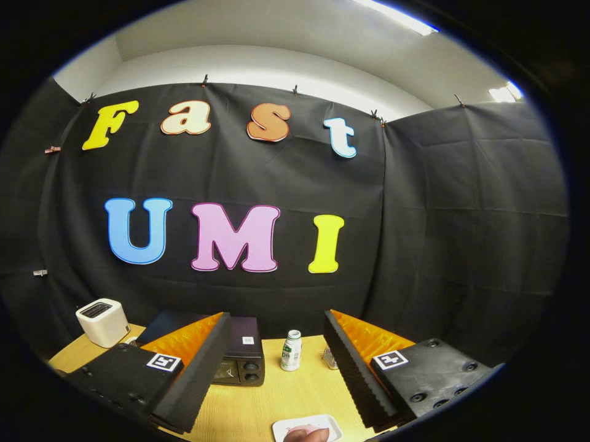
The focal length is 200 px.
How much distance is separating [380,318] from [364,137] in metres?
1.206

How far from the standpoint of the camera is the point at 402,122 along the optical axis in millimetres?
1055

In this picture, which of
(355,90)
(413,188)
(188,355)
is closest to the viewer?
(188,355)

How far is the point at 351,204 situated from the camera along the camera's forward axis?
98.5 centimetres

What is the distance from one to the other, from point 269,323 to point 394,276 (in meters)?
0.704

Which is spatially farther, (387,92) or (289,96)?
(387,92)

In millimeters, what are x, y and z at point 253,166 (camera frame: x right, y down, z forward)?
(-175, -270, 824)

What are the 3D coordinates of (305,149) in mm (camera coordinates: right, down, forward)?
(56, -397, 918)

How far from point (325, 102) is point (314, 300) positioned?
126.4cm

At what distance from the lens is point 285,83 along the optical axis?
0.969m

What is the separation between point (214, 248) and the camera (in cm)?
75.3

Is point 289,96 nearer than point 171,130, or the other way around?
point 171,130

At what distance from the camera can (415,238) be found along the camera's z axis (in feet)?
3.031

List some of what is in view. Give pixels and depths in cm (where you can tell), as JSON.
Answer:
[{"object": "white slot toaster", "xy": [102, 321]}, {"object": "dark toaster oven", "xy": [241, 358], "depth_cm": 34.7}, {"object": "wooden table", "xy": [251, 405]}, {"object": "small white bottle", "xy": [291, 351], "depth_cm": 46.3}, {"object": "white tray", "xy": [318, 421]}]

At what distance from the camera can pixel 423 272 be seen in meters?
0.849

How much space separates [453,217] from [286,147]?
91.5 cm

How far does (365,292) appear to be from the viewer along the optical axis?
1000mm

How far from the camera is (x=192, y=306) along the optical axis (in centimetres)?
69.9
